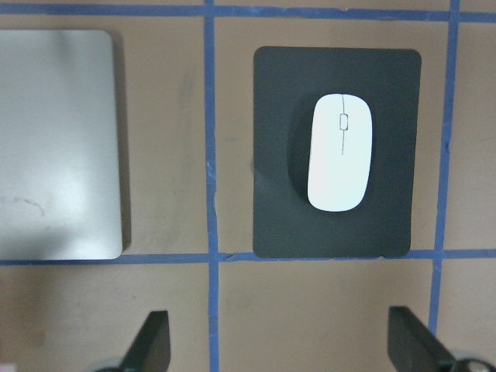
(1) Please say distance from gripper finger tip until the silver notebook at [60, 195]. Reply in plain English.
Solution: Straight-line range from the fingertips to the silver notebook at [60, 195]: 27.2 centimetres.
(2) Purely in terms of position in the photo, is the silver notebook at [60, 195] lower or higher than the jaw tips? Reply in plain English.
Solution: The silver notebook at [60, 195] is higher in the photo.
